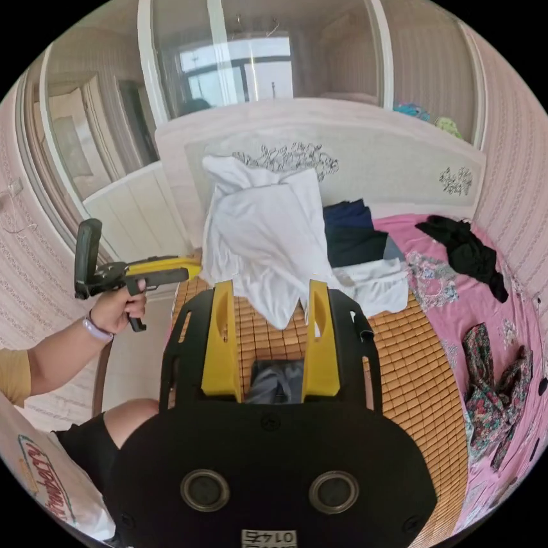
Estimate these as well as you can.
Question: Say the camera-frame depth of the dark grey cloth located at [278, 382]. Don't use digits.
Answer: three hundred ninety-one millimetres

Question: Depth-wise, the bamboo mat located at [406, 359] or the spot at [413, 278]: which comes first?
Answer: the bamboo mat located at [406, 359]

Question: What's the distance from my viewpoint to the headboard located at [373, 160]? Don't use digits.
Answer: six hundred sixty-five millimetres

